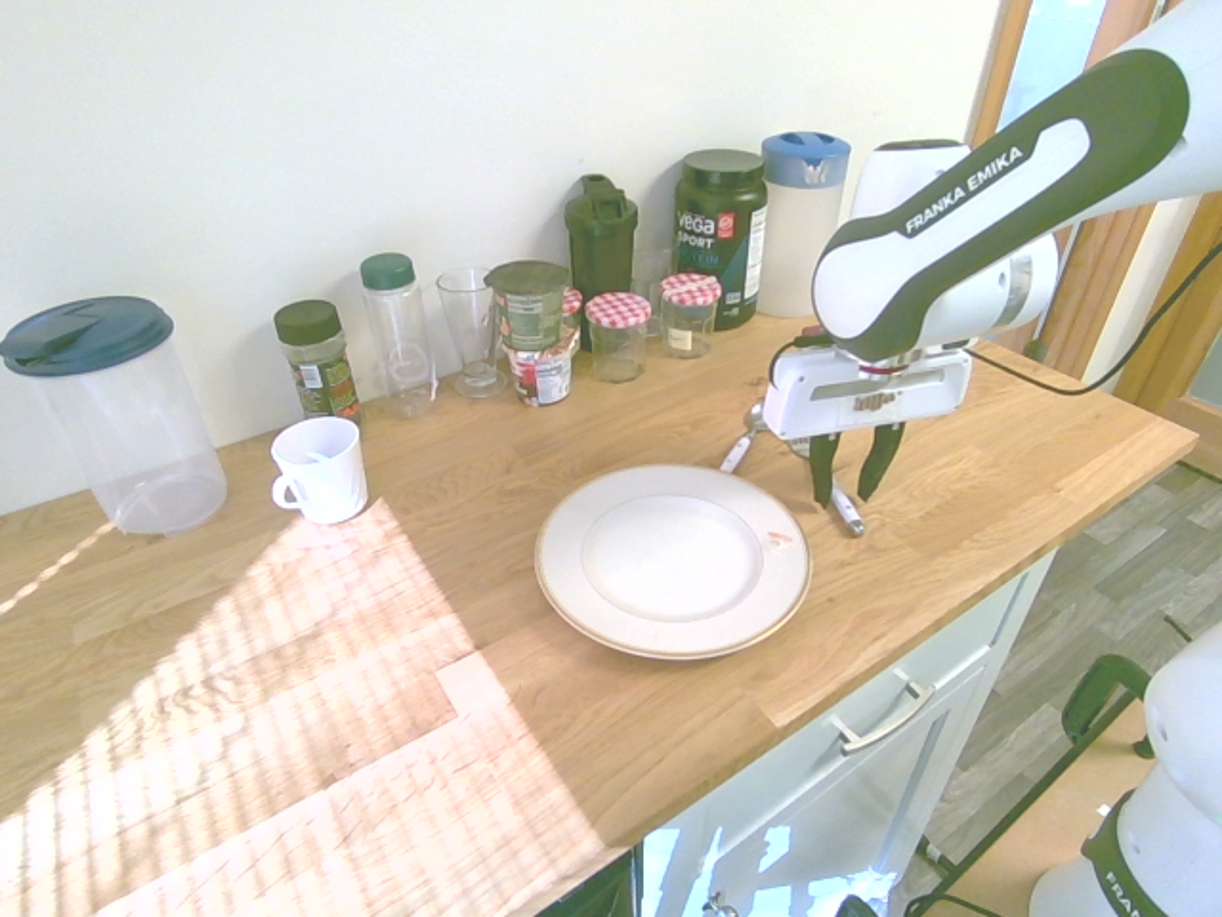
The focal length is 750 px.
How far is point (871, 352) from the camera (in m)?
0.52
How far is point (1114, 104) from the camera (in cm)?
35.5
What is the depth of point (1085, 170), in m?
0.37
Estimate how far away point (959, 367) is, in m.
0.69
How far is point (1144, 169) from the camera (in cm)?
35.9
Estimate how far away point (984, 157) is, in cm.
41.5
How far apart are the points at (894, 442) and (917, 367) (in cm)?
8.7
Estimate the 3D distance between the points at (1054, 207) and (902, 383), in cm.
31.1
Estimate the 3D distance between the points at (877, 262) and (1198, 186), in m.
0.17
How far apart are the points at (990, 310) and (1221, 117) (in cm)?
18.6
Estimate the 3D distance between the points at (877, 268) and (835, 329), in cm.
5.5
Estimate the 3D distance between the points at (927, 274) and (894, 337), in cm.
5.1
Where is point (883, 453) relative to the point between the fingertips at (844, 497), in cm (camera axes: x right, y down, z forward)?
2.7, -4.5, -3.5
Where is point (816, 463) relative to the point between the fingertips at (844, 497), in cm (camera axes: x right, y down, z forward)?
-4.1, -3.6, -4.1
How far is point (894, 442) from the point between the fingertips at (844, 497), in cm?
7.8
